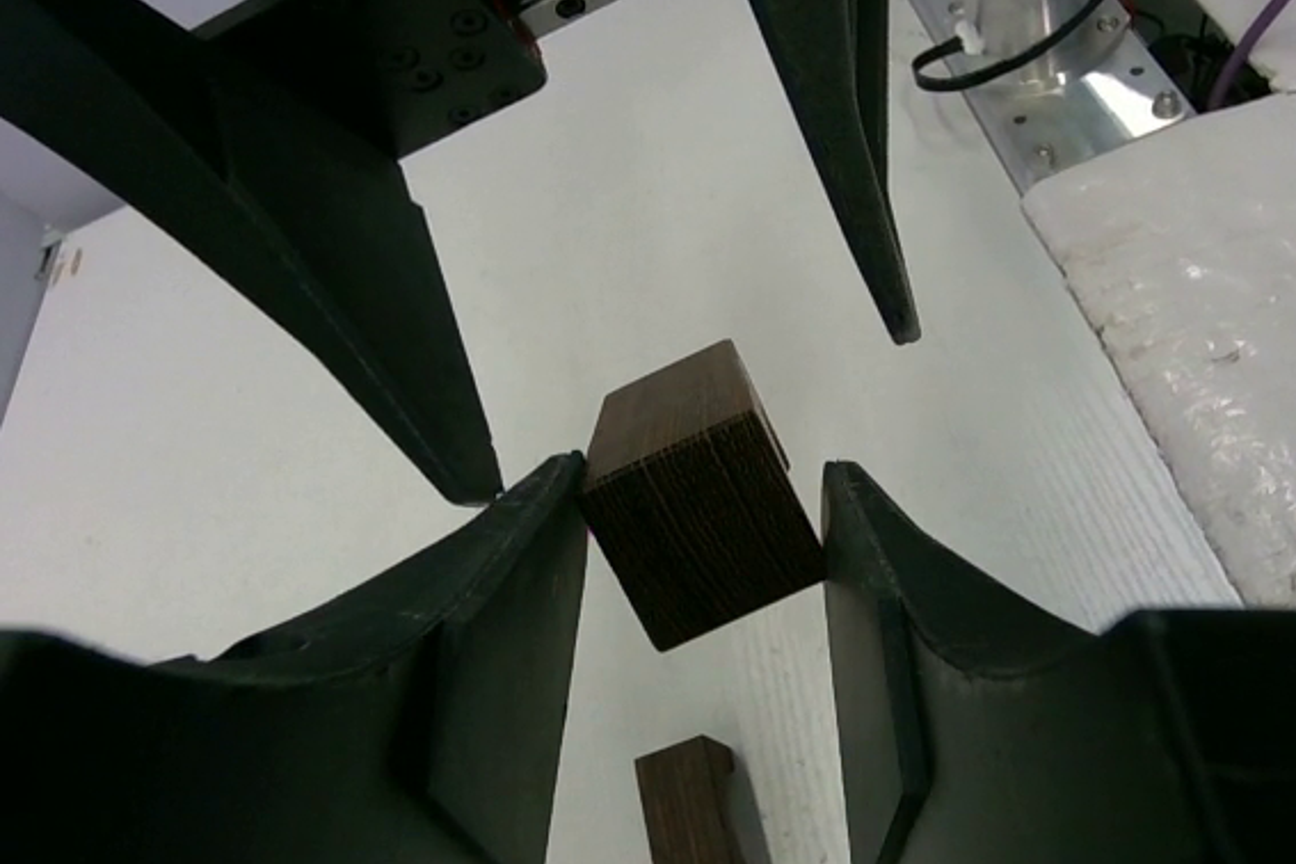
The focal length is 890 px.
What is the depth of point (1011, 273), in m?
0.43
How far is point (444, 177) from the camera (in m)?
0.64
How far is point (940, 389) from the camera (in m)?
0.41
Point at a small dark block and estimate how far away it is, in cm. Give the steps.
Pixel: (698, 862)
Endpoints: (649, 846), (729, 826)
Span in the image = √((729 - 649)² + (846 - 826)²) = 82 px
Physical span ≈ 3.0 cm
Depth = focal length × physical span / span in the image = 890 × 3.0 / 82 = 32.6 cm
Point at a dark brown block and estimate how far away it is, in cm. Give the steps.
Pixel: (698, 524)
Endpoints: (598, 541), (785, 455)
Span in the image = √((785 - 598)² + (541 - 455)²) = 206 px
Physical span ≈ 3.3 cm
Depth = focal length × physical span / span in the image = 890 × 3.3 / 206 = 14.3 cm
